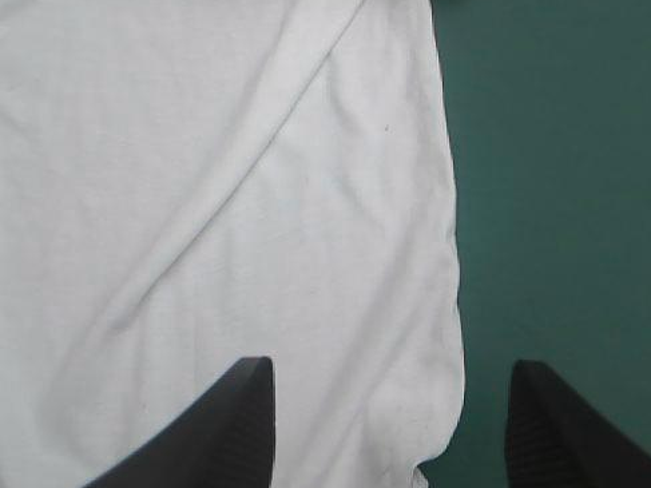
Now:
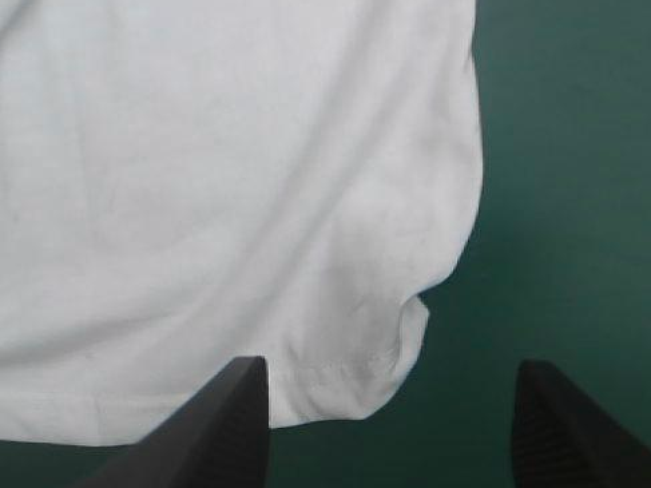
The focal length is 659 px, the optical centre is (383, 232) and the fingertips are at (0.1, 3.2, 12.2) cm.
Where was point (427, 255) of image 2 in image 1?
[429, 435]
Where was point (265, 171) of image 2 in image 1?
[321, 378]
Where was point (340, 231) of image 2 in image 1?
[370, 420]
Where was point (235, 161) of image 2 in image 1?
[302, 369]
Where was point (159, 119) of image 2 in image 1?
[252, 339]
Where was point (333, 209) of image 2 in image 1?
[365, 405]
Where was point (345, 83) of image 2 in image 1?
[376, 318]
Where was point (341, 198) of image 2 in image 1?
[370, 398]
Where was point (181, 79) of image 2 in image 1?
[268, 313]
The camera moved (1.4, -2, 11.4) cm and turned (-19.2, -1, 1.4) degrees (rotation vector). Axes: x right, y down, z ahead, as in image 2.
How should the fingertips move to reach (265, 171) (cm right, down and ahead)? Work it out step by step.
In image 1: (321, 378)
Lens distortion: small
Corrected for the turn = (321, 378) rotated by (19.2, 1, -1.4) degrees = (334, 156)
Parallax in x = 334 - 265 = 69 px
Pixels from centre = 334 - 383 = -49 px
Depth = (focal length * move right - pixels from centre * move ahead) / parallax = (659 * 1.4 - (-49) * 11.4) / 69 = (922.6 - (-558.6)) / 69 = 1481.2 / 69 = 21.5 cm
Right of the camera = (x - centre x) * depth / focal length = (265 - 383) * 21.5 / 659 = -3.8 cm
Down from the camera = (y - centre y) * depth / focal length = (171 - 232) * 21.5 / 659 = -2.0 cm
Offset = (right, down, depth) - fingertips = (-3.8, -2.0, 21.5) - (0.1, 3.2, 12.2) = (-3.9, -5.2, 9.3) cm
Is that point where the fingertips would close? no
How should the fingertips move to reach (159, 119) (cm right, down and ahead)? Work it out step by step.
In image 1: (252, 339)
Lens distortion: small
Corrected for the turn = (252, 339) rotated by (19.2, 1, -1.4) degrees = (264, 119)
Parallax in x = 264 - 159 = 105 px
Pixels from centre = 264 - 383 = -119 px
Depth = (focal length * move right - pixels from centre * move ahead) / parallax = (659 * 1.4 - (-119) * 11.4) / 105 = (922.6 - (-1356.6)) / 105 = 2279.2 / 105 = 21.7 cm
Right of the camera = (x - centre x) * depth / focal length = (159 - 383) * 21.7 / 659 = -7.4 cm
Down from the camera = (y - centre y) * depth / focal length = (119 - 232) * 21.7 / 659 = -3.7 cm
Offset = (right, down, depth) - fingertips = (-7.4, -3.7, 21.7) - (0.1, 3.2, 12.2) = (-7.5, -6.9, 9.5) cm
Is that point where the fingertips would close? no
